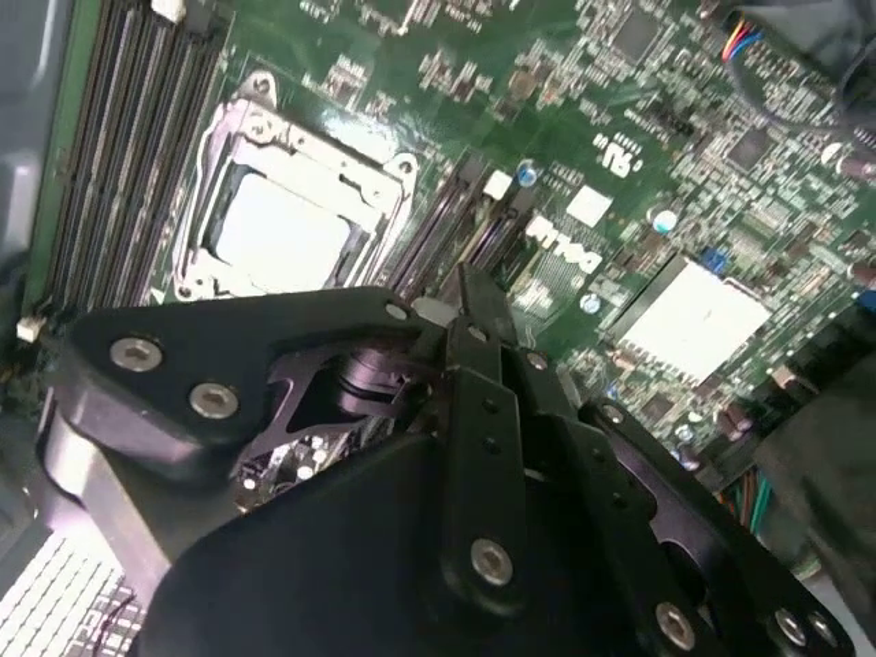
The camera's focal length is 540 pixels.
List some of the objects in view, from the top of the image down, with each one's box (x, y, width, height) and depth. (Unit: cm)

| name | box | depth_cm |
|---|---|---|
| green motherboard | [27, 0, 849, 446] | 21.1 |
| black memory slot | [48, 3, 75, 304] | 17.4 |
| black memory slot | [70, 15, 82, 296] | 21.2 |
| multicolored wire bundle | [721, 19, 41, 44] | 15.6 |
| black memory slot | [89, 23, 85, 284] | 19.1 |
| black memory slot | [125, 40, 95, 265] | 18.3 |
| multicolored wire bundle | [719, 469, 53, 66] | 23.7 |

